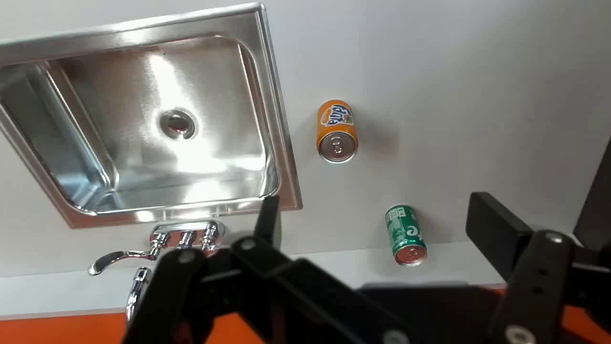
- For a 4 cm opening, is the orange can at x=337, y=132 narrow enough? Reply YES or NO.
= NO
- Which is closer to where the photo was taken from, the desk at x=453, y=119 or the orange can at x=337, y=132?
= orange can
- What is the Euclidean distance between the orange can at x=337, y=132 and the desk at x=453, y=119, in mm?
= 211
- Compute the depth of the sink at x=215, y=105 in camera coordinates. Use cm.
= 66.7
